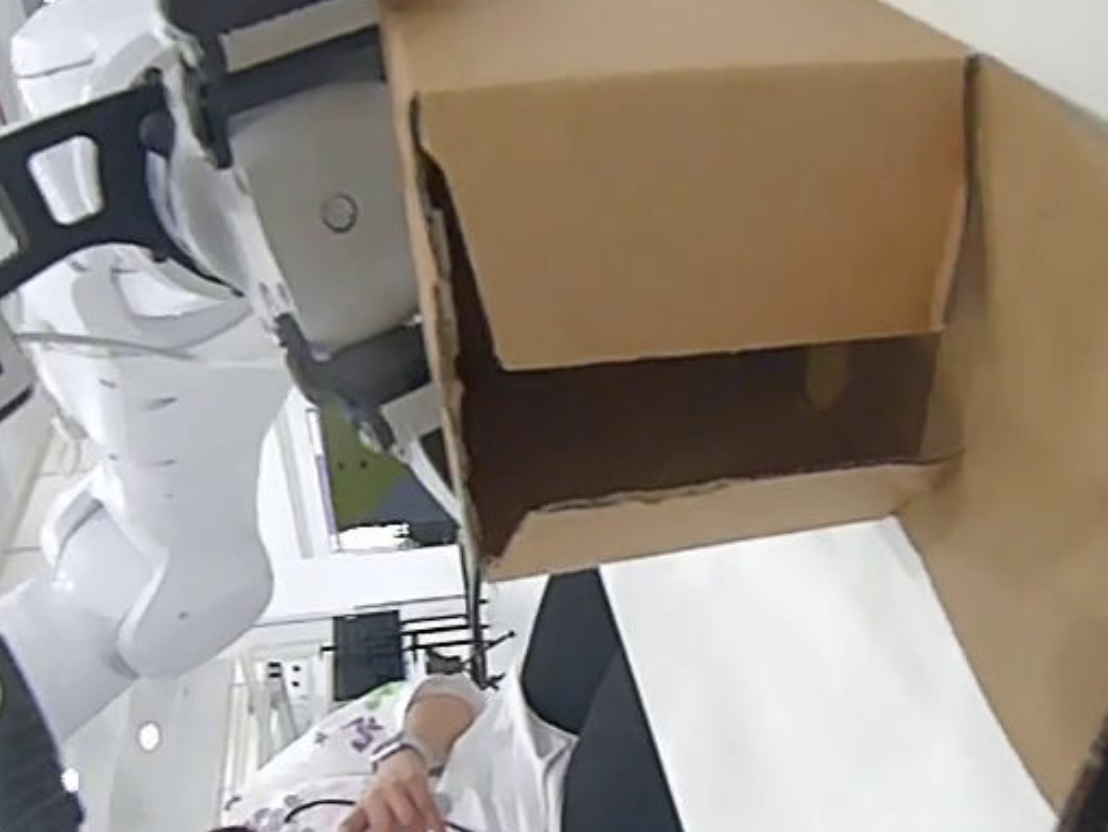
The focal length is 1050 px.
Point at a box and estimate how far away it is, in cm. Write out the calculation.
Position in the image: (758, 260)
Edges: (706, 543), (939, 36)
Apparent size = √((939 - 706)² + (543 - 36)²) = 558 px
True size ≈ 7.8 cm
Depth = focal length × true size / apparent size = 1050 × 7.8 / 558 = 14.7 cm
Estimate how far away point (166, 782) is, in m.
4.950
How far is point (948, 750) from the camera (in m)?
0.187
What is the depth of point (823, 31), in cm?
14.5
